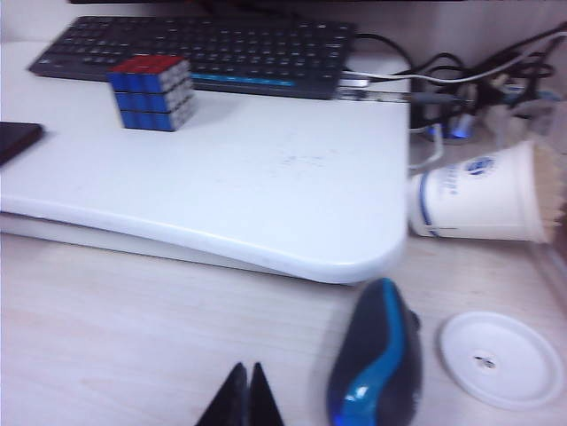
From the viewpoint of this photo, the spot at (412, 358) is 202 millimetres away.
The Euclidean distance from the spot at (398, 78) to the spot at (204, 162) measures 287 millimetres.
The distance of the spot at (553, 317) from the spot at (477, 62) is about 405 millimetres.
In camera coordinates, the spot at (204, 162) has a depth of 357 millimetres.
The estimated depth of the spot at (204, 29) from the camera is 557 millimetres.
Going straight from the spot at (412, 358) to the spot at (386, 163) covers 185 millimetres.
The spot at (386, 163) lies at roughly 346 millimetres from the camera.
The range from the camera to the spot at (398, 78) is 506 millimetres.
